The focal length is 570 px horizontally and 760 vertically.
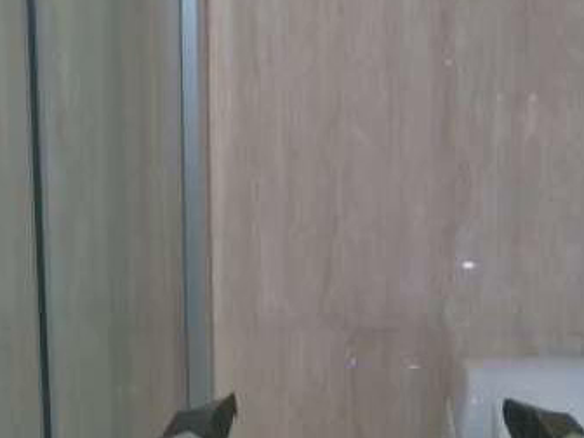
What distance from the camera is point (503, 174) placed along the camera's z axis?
0.79 m

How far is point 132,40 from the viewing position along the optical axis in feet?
2.43

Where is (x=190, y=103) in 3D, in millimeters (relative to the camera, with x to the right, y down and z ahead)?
(-145, -125, 838)

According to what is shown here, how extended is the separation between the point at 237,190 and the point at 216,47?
159mm

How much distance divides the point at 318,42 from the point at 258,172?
16.9cm

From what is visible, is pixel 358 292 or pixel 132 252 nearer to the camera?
pixel 132 252

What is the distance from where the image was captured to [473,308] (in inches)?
31.85

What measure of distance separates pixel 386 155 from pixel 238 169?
22.0 cm

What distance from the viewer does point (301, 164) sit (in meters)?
0.84

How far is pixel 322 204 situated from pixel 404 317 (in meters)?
0.17

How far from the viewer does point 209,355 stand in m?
0.86

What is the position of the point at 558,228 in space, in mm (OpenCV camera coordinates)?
(389, 10, 784)

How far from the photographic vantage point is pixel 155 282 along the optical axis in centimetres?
81.7

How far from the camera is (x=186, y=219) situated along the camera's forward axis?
0.84m

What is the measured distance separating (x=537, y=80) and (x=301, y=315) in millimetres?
431

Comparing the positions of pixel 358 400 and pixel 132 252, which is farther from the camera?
pixel 358 400

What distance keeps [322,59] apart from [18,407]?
1.676 feet

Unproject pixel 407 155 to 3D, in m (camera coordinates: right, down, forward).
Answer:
(0.169, -0.069, 0.812)

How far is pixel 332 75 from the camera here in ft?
2.70

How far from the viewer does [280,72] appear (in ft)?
2.74
